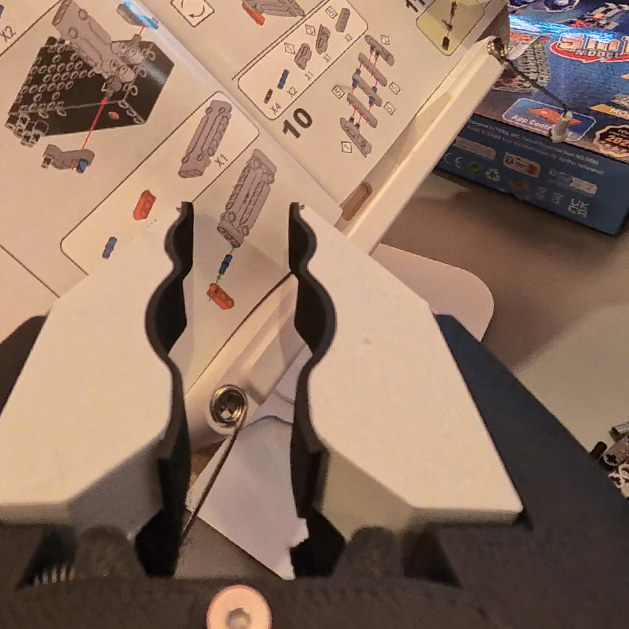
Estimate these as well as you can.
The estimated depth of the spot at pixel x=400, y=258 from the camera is 15.2 inches.
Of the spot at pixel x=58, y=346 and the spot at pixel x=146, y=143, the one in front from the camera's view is the spot at pixel x=58, y=346.
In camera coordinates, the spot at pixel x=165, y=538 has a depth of 10.6 inches.
